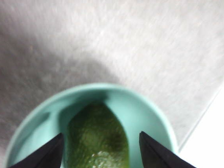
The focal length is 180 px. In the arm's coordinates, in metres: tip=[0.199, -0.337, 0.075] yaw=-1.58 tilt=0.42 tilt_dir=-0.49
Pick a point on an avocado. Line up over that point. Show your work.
Avocado: pixel (96, 151)
Where the gripper would land: (103, 137)
Error right in the picture ≈ -0.005 m
Error up in the picture ≈ -0.008 m
Picture right, in the arm's axes = (cos(yaw), sin(yaw)) = (cos(-1.58), sin(-1.58)) = (-0.009, -1.000)
Picture up, in the arm's axes = (-sin(yaw), cos(yaw)) = (1.000, -0.009)
Move = error right × picture right + error up × picture up = -0.005 × (-0.009, -1.000) + (-0.008) × (1.000, -0.009) = (-0.008, 0.005) m
Goal = tip + move = (0.199, -0.337) + (-0.008, 0.005) = (0.191, -0.332) m
Distance to move = √((-0.008)² + 0.005²) = 0.009 m
Lined up already (within 0.02 m)? 0.009 < 0.02, so yes
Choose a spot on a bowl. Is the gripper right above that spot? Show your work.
Bowl: pixel (146, 118)
Where the gripper would land: (103, 137)
Error right in the picture ≈ 0.048 m
Error up in the picture ≈ 0.007 m
Picture right, in the arm's axes = (cos(yaw), sin(yaw)) = (cos(-1.58), sin(-1.58)) = (-0.009, -1.000)
Picture up, in the arm's axes = (-sin(yaw), cos(yaw)) = (1.000, -0.009)
Move = error right × picture right + error up × picture up = 0.048 × (-0.009, -1.000) + 0.007 × (1.000, -0.009) = (0.007, -0.048) m
Goal = tip + move = (0.199, -0.337) + (0.007, -0.048) = (0.206, -0.385) m
Distance to move = √(0.007² + (-0.048)²) = 0.049 m
Lined up (within 0.02 m)? 0.049 ≥ 0.02, so no
